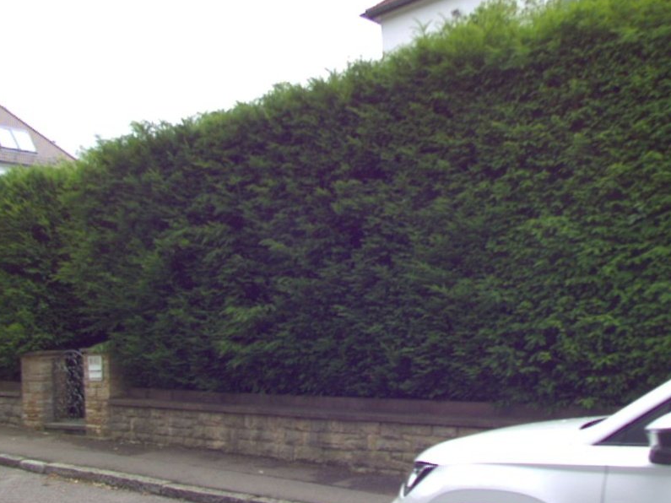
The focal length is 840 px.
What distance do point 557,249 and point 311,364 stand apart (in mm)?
3110

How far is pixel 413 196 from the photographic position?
26.3ft

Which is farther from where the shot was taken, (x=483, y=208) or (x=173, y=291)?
(x=173, y=291)

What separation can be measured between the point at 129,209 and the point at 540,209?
5890mm

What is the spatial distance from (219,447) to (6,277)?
208 inches

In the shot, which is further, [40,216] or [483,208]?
[40,216]

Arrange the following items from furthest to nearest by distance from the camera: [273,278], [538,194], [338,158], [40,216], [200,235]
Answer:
[40,216]
[200,235]
[273,278]
[338,158]
[538,194]

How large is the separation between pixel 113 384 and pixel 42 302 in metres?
2.24

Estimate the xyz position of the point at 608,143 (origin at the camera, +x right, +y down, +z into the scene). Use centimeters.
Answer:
(223, -85, 696)

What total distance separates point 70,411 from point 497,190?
27.2 ft

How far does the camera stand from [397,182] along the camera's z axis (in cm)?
815

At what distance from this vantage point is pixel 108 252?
39.5 feet

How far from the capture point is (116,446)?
10.4 m

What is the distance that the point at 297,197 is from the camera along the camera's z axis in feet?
29.9

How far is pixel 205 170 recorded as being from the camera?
10.1 metres

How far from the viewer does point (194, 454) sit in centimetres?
962

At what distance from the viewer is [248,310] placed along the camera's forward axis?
921cm

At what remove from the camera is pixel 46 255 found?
1285 cm

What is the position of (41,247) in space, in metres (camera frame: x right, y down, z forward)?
(-4.42, -0.05, 12.77)

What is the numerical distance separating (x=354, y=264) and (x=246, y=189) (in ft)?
5.66

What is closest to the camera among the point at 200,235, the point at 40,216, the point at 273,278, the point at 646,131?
the point at 646,131

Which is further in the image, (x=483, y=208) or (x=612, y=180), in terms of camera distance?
(x=483, y=208)

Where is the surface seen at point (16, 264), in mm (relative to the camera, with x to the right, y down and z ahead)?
(-4900, 211, 13032)
